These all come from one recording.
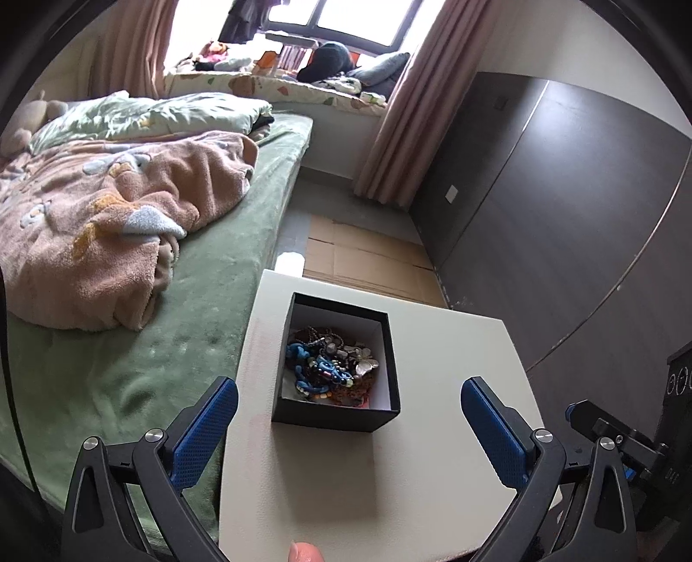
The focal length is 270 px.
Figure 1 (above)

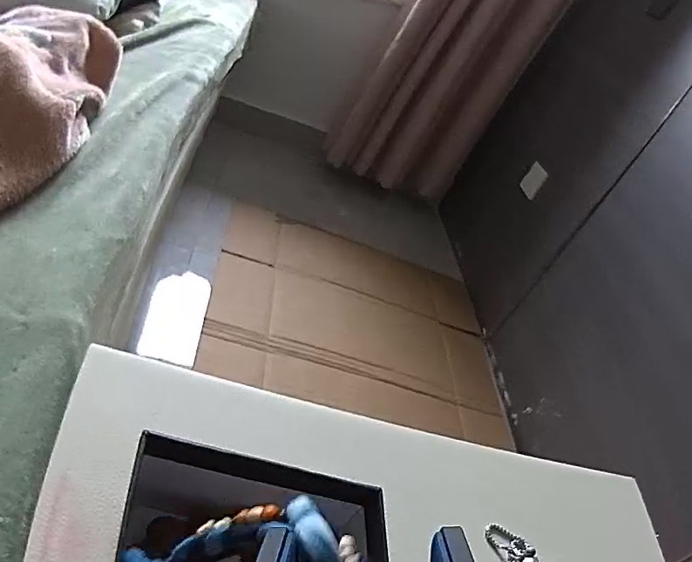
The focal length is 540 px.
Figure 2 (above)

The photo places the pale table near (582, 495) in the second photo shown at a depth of 354 mm.
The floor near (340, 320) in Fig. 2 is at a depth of 1135 mm.
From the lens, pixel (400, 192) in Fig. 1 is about 1630 mm away.
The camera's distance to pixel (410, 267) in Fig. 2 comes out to 1442 mm.
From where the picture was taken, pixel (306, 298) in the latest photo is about 1145 mm away.
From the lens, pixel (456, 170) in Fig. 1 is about 1268 mm away.
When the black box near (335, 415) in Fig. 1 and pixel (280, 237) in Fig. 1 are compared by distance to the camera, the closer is the black box near (335, 415) in Fig. 1.
